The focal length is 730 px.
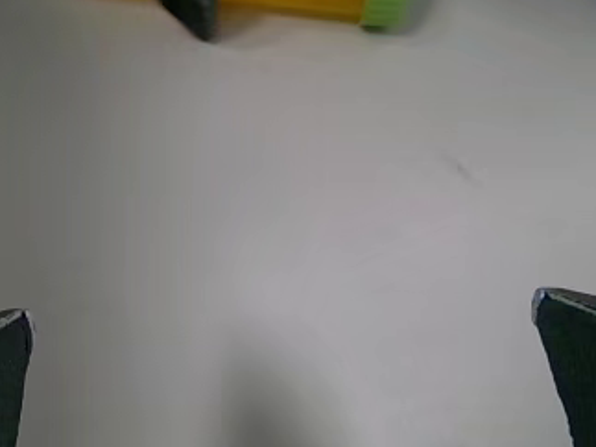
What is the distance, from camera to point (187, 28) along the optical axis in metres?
0.219

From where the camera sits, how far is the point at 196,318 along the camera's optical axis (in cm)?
16.6

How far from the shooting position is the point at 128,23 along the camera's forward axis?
22.2cm

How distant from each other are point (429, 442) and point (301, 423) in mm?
27

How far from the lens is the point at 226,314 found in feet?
0.551

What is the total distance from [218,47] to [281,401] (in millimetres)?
113

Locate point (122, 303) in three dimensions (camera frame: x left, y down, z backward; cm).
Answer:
(4.1, 1.9, -16.6)

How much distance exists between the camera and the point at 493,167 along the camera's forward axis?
8.15 inches

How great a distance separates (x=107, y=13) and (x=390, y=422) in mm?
148

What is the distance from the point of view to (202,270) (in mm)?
174

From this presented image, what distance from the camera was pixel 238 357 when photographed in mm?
162

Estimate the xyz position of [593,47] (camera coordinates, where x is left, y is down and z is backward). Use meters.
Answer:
(-0.091, -0.054, -0.245)

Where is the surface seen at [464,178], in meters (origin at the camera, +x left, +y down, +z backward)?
(-0.044, -0.012, -0.203)

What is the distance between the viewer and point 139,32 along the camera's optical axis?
0.723ft

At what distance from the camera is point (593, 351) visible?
8.9 cm

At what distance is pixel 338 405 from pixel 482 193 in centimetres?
7.5
